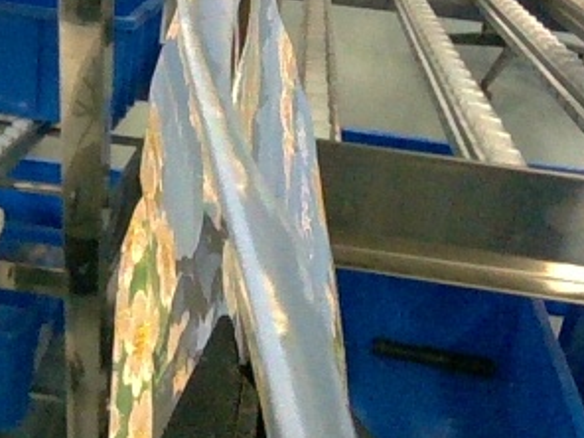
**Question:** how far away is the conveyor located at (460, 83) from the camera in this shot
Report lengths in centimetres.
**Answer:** 86.0 cm

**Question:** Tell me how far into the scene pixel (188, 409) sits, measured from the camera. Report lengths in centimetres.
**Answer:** 7.8 cm

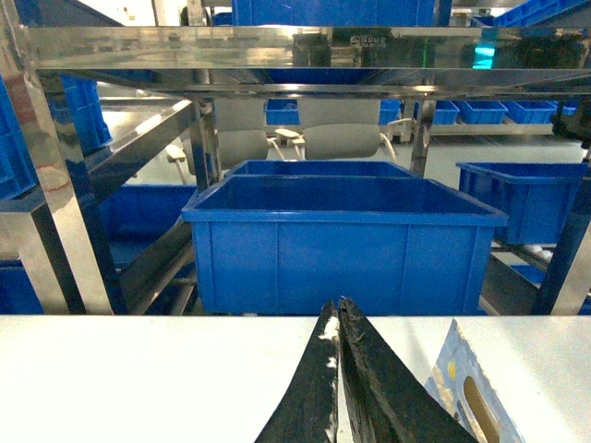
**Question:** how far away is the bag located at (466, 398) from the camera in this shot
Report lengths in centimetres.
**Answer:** 27.0 cm

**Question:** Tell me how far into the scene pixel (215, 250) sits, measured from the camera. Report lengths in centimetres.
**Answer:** 54.8 cm

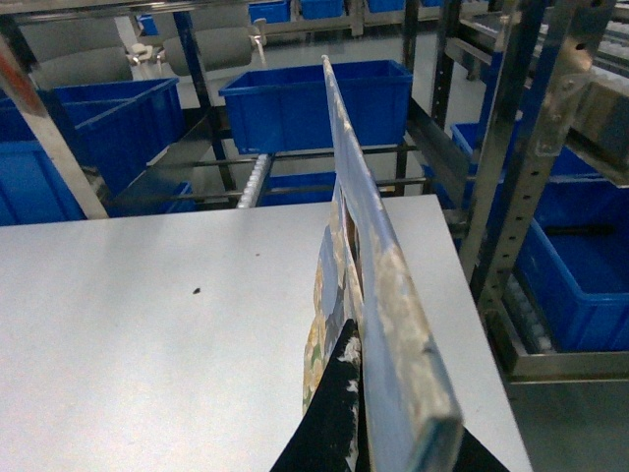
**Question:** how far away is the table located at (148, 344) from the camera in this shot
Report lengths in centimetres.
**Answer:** 47.7 cm

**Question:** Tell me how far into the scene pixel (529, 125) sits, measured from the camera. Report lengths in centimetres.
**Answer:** 60.3 cm

